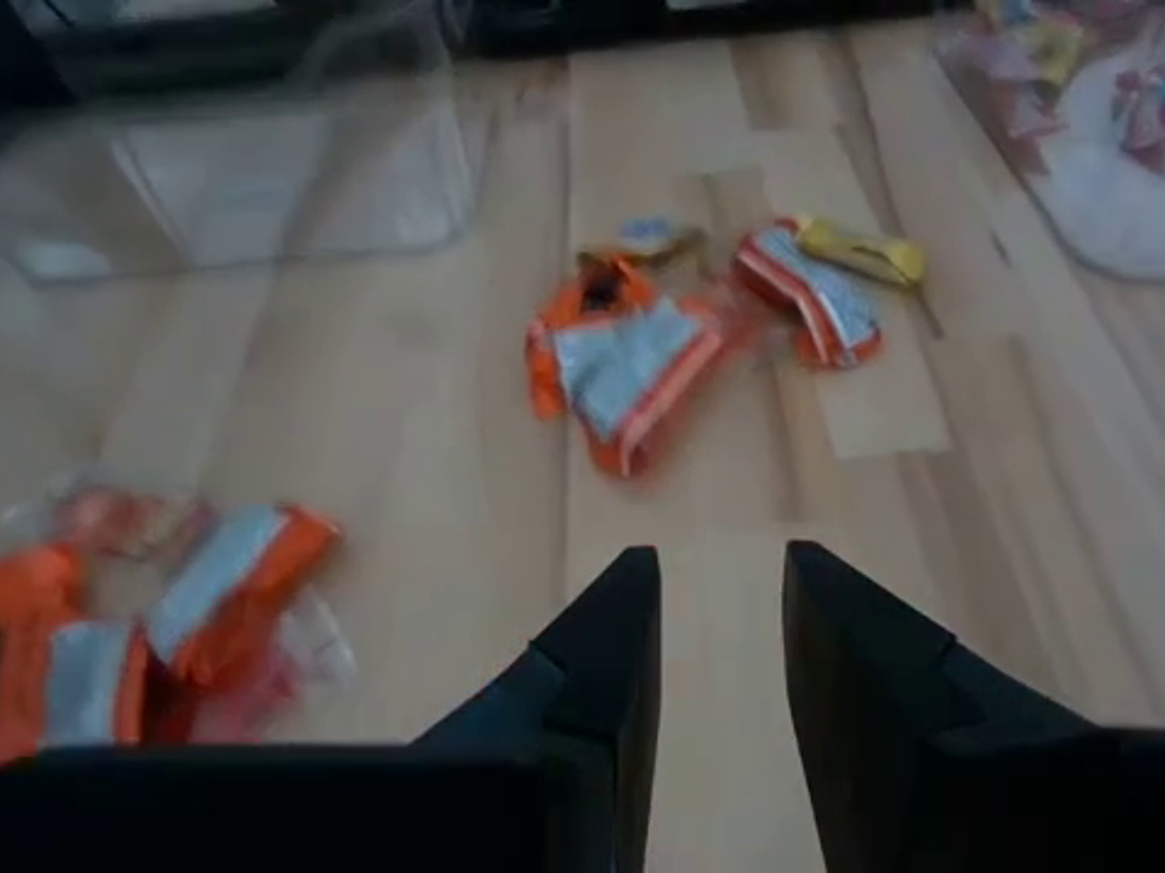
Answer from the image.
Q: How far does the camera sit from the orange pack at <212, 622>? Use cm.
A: 23.5 cm
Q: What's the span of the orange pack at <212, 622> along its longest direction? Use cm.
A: 6.2 cm
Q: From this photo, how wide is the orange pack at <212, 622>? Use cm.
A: 3.4 cm
